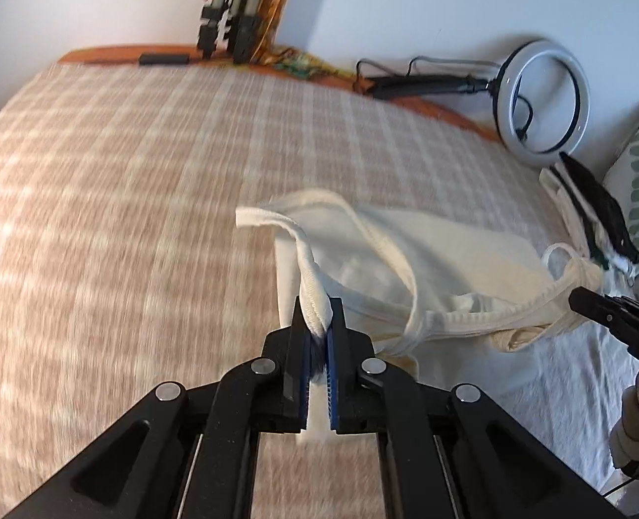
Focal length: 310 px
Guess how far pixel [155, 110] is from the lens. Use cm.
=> 25.2 cm.
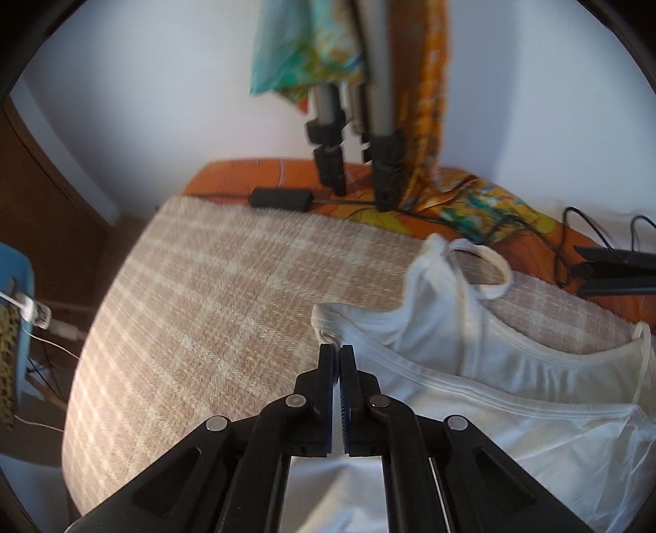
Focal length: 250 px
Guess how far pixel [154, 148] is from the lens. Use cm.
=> 36.9 cm.
